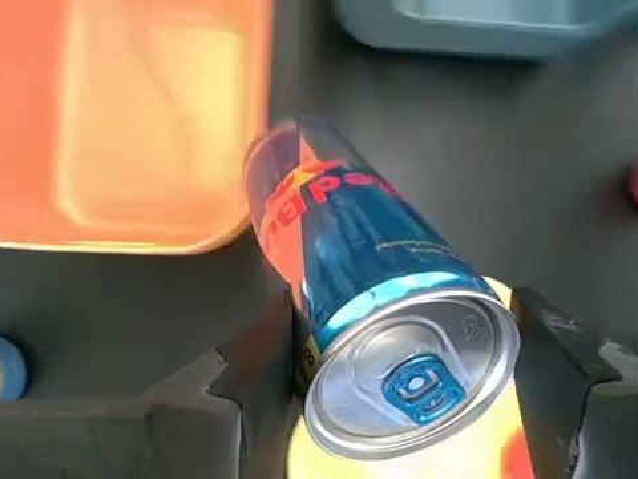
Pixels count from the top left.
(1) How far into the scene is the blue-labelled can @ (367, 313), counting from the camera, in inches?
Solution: 3.3 inches
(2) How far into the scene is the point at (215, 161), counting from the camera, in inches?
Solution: 14.7 inches
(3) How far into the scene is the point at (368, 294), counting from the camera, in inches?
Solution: 3.4 inches
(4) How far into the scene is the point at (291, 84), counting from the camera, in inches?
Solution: 15.4 inches
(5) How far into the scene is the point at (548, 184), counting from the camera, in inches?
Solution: 16.2 inches
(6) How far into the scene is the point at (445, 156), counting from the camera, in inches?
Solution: 15.9 inches
